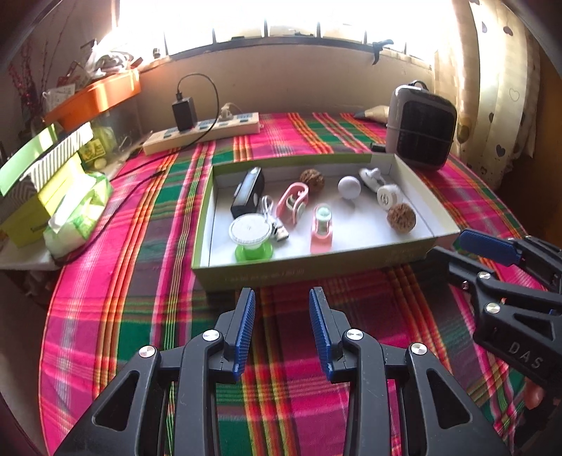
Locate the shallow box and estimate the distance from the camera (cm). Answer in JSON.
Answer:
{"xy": [315, 268], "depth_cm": 15.6}

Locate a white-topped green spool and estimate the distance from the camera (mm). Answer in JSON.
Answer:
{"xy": [251, 239], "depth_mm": 157}

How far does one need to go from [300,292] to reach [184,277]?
0.10 metres

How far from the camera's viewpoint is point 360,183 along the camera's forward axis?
0.25 metres

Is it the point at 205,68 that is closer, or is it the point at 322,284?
the point at 322,284

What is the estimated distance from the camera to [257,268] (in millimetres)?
146

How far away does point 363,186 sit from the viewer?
0.822 feet

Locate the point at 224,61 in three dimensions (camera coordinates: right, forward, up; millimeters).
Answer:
(-145, 404, 456)

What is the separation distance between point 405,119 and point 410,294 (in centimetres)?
24.5

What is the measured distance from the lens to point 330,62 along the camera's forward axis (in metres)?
0.42

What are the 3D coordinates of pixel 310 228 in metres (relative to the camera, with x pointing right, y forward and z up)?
(0.029, 0.207, 0.010)

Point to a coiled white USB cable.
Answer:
(274, 221)

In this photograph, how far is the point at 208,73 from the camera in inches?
16.56

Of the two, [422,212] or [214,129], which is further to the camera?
[214,129]

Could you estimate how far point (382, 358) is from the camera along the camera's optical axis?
0.205ft

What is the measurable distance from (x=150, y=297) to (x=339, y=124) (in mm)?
473

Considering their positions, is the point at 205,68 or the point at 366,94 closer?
the point at 205,68

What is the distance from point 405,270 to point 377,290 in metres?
0.04

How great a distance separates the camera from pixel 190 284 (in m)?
0.17

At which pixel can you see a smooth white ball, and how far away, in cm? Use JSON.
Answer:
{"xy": [349, 187], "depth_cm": 22.1}

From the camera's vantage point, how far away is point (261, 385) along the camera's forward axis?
0.388ft
